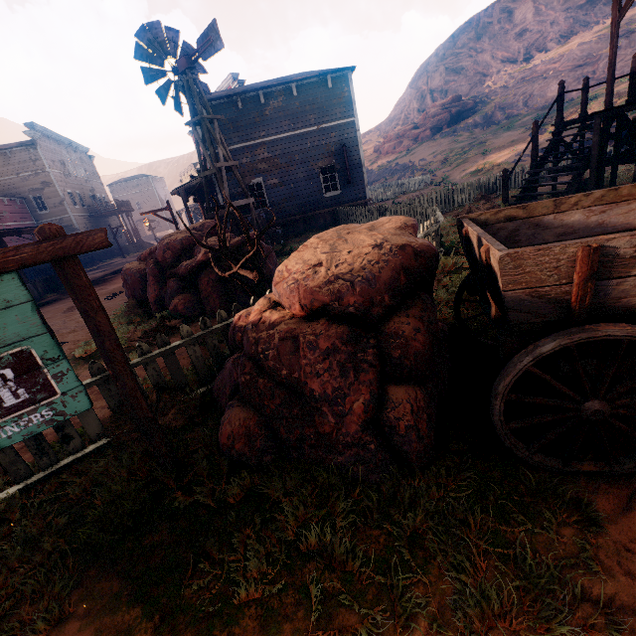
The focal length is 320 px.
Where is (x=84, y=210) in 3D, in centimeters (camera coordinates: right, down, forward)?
(-2466, -1141, 3366)

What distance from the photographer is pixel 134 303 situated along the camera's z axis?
28.9ft

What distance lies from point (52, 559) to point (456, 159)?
1622 inches

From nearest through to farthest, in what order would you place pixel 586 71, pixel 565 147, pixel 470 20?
pixel 565 147, pixel 586 71, pixel 470 20

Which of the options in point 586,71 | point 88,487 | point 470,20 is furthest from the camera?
point 470,20

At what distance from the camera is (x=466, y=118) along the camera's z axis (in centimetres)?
4616

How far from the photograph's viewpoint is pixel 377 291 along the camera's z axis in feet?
8.43

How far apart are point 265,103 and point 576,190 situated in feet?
46.0

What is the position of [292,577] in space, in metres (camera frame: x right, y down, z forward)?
(-0.16, 1.66, 2.04)

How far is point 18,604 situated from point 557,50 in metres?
66.9

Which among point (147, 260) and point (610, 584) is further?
point (147, 260)

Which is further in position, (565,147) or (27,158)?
(27,158)

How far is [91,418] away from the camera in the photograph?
357 cm

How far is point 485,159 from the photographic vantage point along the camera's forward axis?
2955 centimetres

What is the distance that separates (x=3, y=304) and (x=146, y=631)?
2273 mm

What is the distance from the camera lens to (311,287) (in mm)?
2662

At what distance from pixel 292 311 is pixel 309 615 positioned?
2.03 m

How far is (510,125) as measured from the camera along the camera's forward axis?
3641cm

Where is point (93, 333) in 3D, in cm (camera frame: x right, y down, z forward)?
(-175, 12, 249)

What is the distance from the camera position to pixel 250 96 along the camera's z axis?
15.6 metres

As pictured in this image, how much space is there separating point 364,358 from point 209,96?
729 inches

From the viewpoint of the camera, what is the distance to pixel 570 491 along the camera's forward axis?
2008mm
